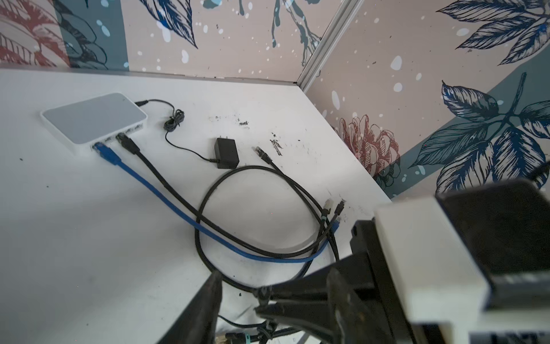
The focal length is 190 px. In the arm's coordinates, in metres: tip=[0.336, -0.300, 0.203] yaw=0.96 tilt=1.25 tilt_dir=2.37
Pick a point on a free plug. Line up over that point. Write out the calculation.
Free plug: pixel (261, 151)
Where the gripper would land: (196, 324)
Error right in the image: about 0.060 m
Error up in the image: about 0.277 m
Image right, in the arm's axes = (cos(yaw), sin(yaw)) = (cos(0.96), sin(0.96)) = (0.574, 0.819)
Image up, in the arm's axes = (-sin(yaw), cos(yaw)) = (-0.819, 0.574)
Move = error right * image right + error up * image up = 0.060 * (0.574, 0.819) + 0.277 * (-0.819, 0.574) = (-0.192, 0.208) m
New position = tip + move = (0.336, -0.300) + (-0.192, 0.208) = (0.144, -0.092) m
Distance to move = sqrt((-0.192)^2 + 0.208^2) = 0.283 m
Lined up before the move (within 0.02 m)? 0.283 >= 0.02, so no
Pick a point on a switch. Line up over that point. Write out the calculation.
Switch: pixel (94, 119)
Where the gripper would land: (196, 324)
Error right in the image: about -0.199 m
Error up in the image: about 0.206 m
Image right, in the arm's axes = (cos(yaw), sin(yaw)) = (cos(0.96), sin(0.96)) = (0.574, 0.819)
Image up, in the arm's axes = (-sin(yaw), cos(yaw)) = (-0.819, 0.574)
Move = error right * image right + error up * image up = -0.199 * (0.574, 0.819) + 0.206 * (-0.819, 0.574) = (-0.283, -0.045) m
New position = tip + move = (0.336, -0.300) + (-0.283, -0.045) = (0.053, -0.345) m
Distance to move = sqrt((-0.283)^2 + (-0.045)^2) = 0.287 m
Lined up before the move (within 0.02 m)? 0.287 >= 0.02, so no
